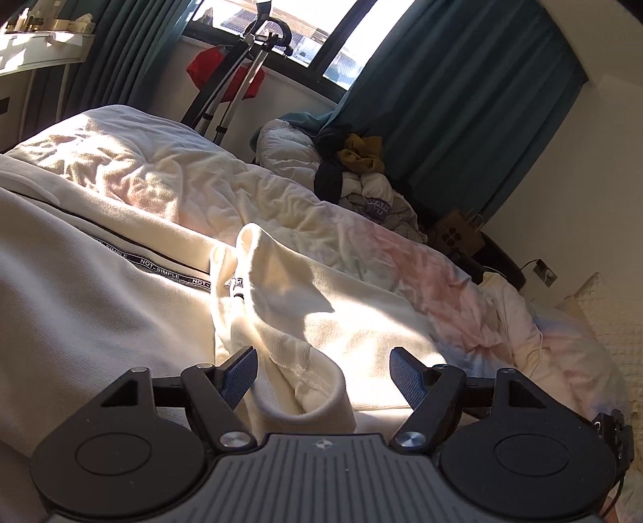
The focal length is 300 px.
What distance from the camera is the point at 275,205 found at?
1.765 ft

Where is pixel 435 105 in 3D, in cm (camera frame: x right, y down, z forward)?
(65.1, -104.5, 146.9)

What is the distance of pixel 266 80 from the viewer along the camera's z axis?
1303mm

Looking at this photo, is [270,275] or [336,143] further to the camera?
[336,143]

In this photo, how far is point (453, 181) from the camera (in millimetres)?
1806

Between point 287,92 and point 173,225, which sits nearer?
point 173,225

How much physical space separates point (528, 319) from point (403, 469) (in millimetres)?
1007

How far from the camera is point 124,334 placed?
16.3 cm

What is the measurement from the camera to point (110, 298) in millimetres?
165

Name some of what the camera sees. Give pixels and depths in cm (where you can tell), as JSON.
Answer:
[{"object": "teal curtain", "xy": [462, 113], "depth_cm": 148.7}, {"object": "red cloth", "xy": [205, 66], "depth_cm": 102.0}, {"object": "cream knit garment", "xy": [322, 306], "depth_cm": 32.4}, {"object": "ribbed cuff", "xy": [310, 386]}]

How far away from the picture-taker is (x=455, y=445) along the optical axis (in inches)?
2.18

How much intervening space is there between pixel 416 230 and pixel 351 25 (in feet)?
4.17

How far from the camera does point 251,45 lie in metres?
0.68

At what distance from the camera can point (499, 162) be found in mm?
1739

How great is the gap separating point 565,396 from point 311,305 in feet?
2.42

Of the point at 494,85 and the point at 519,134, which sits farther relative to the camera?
the point at 519,134

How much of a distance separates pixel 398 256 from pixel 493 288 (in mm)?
547

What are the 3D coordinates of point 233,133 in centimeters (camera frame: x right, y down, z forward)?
(-49.1, -79.3, 140.9)
